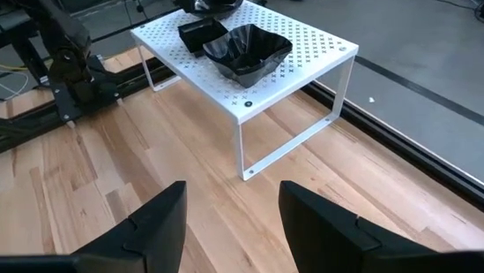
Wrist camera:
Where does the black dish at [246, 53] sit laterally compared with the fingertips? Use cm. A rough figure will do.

4cm to the right

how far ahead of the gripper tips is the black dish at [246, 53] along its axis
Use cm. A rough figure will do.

32cm

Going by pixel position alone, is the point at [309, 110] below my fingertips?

No

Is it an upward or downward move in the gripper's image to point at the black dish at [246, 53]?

Up

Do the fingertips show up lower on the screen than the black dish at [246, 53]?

Yes

